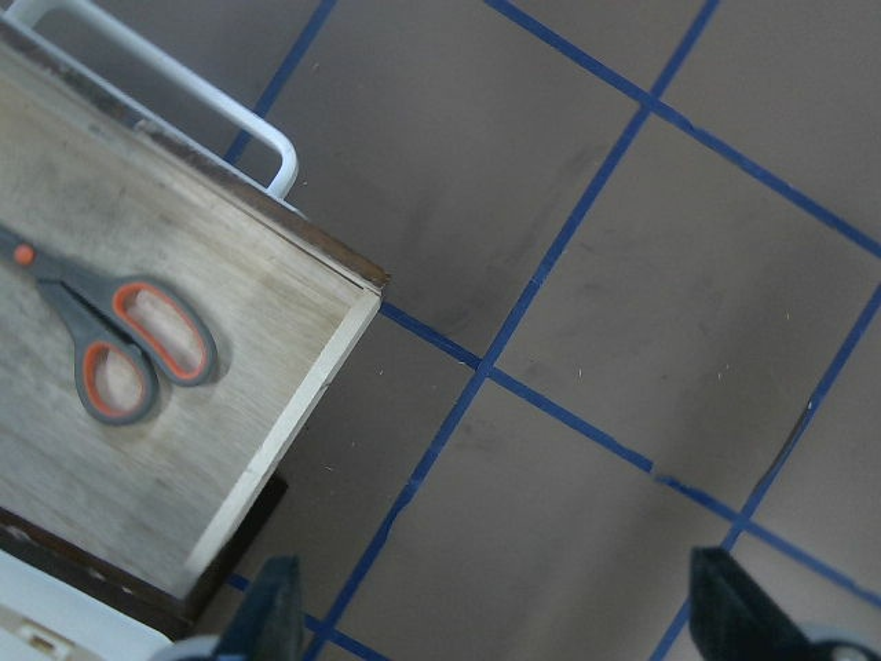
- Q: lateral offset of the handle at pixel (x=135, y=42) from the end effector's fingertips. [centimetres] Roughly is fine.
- Approximately 17 centimetres left.
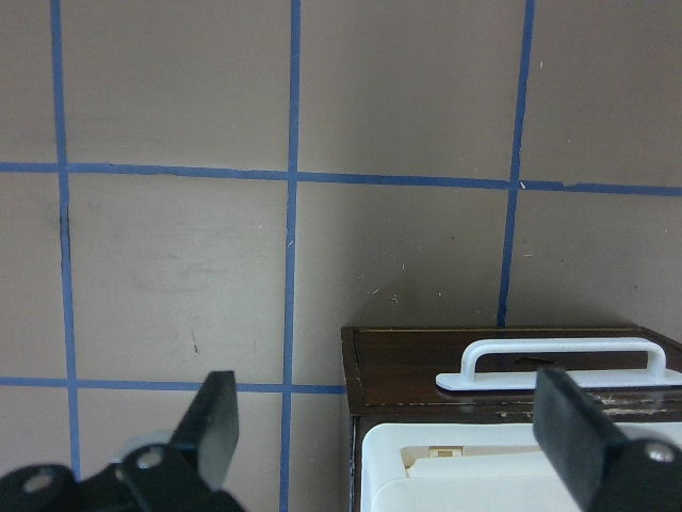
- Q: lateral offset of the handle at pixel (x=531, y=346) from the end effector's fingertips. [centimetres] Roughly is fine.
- Approximately 13 centimetres right.
